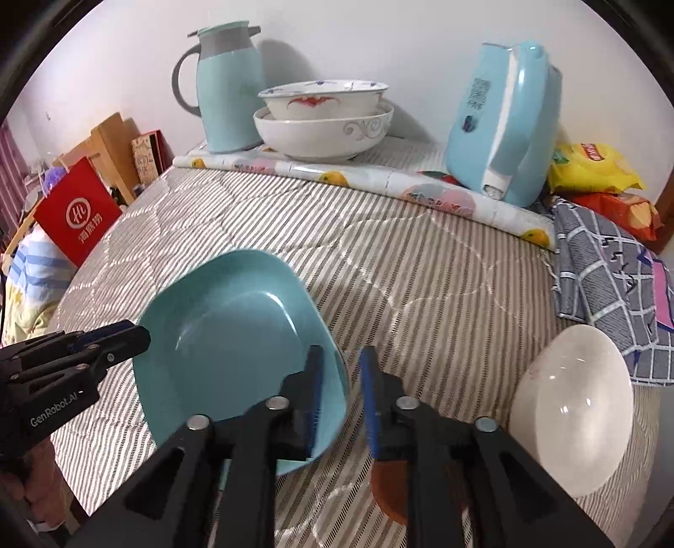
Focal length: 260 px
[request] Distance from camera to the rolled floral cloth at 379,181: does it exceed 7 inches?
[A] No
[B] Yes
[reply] B
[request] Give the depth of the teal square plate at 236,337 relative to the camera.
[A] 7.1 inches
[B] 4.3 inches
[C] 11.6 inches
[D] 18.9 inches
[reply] A
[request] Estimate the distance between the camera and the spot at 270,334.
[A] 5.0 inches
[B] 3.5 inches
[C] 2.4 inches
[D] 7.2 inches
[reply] D
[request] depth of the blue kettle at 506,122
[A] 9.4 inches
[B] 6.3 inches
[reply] B
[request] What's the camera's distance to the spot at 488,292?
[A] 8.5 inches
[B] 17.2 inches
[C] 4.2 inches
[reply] A
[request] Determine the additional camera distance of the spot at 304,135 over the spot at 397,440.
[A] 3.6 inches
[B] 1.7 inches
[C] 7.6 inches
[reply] C
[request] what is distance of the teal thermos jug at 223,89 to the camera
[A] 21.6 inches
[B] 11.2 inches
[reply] B
